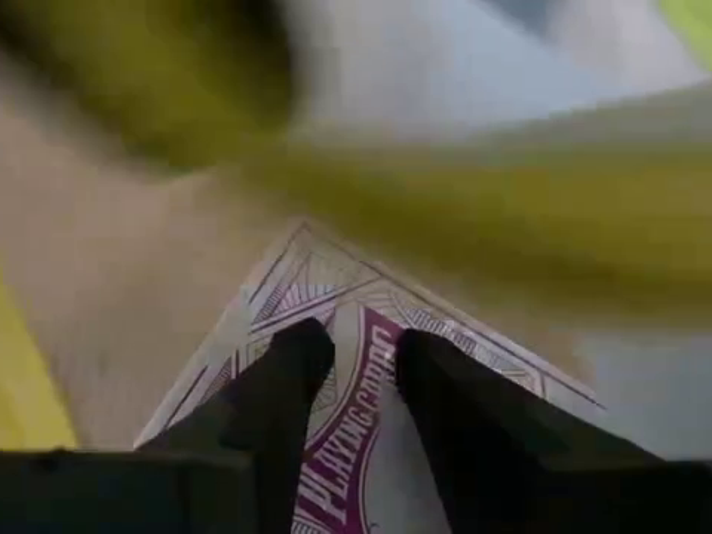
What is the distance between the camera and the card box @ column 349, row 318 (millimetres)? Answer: 112
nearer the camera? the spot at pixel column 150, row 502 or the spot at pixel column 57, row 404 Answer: spot at pixel column 150, row 502
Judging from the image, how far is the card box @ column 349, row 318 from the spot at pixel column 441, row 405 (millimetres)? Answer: 32
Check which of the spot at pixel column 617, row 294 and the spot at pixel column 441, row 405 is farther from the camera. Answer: spot at pixel column 617, row 294
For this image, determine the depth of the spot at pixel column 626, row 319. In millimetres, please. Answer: 123
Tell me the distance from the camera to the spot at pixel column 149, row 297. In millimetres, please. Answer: 103
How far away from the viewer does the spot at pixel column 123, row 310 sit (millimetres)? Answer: 101
